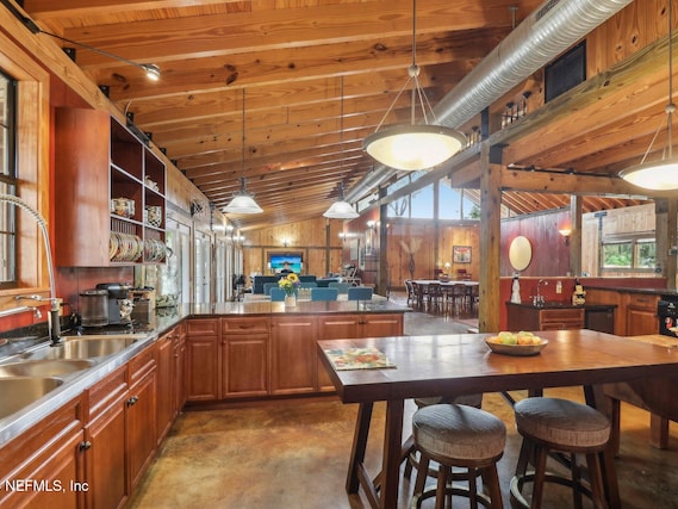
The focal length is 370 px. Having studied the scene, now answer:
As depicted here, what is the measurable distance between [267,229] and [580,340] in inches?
562

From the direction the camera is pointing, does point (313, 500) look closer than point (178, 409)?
Yes

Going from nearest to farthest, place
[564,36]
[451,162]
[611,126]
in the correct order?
[564,36]
[611,126]
[451,162]

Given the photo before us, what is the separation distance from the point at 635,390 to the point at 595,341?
0.40 meters

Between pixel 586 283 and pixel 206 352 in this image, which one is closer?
pixel 206 352

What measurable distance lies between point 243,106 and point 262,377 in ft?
8.18

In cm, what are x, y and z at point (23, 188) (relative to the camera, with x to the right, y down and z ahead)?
(-176, -36, 204)

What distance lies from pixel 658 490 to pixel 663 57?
8.42ft

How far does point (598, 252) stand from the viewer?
35.6 ft

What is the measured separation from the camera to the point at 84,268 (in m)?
2.54

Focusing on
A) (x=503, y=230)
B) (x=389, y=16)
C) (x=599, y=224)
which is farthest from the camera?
(x=503, y=230)

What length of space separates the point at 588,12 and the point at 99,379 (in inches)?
112

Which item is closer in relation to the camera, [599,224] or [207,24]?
[207,24]

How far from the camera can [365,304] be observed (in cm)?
401

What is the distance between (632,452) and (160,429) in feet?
10.7

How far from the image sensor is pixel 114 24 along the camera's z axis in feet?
7.63

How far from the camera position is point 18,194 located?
203 centimetres

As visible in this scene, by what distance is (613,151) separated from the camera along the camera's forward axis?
4.92m

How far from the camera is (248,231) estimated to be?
614 inches

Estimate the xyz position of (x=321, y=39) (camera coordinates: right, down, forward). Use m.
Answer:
(-0.12, -1.45, 2.49)

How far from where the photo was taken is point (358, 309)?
3.58 metres

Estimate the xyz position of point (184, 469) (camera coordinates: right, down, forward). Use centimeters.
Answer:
(-99, 137, 234)

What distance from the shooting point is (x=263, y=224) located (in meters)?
14.0
